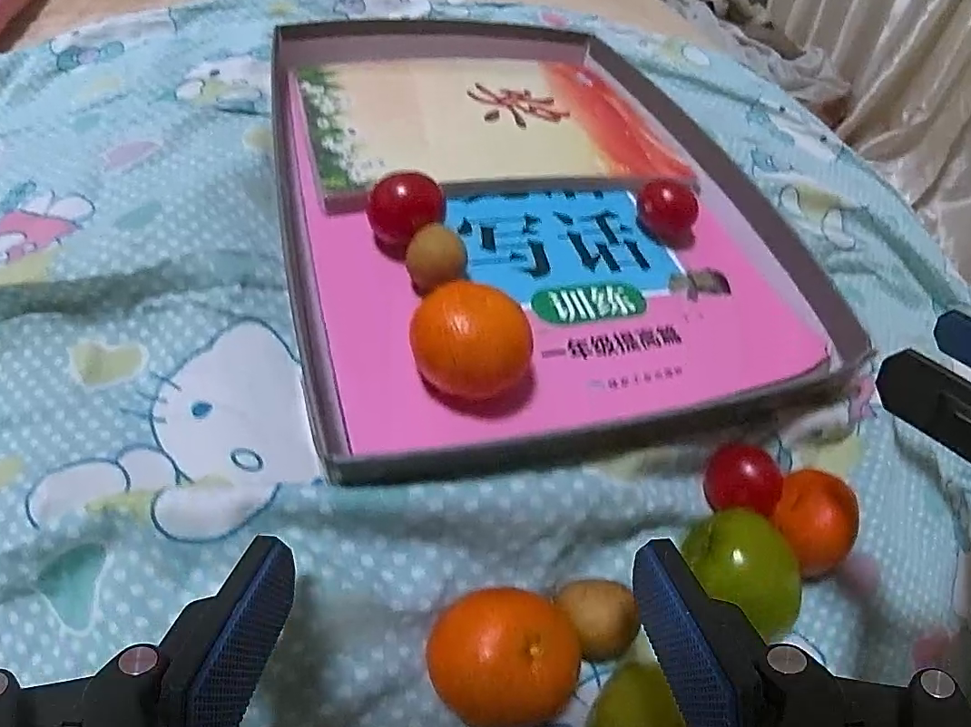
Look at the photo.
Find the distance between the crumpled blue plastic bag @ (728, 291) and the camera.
no crumpled blue plastic bag visible
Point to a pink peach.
not in view
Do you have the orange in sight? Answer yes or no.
yes
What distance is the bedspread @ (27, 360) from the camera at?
around 16.3 centimeters
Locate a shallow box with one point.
(746, 194)
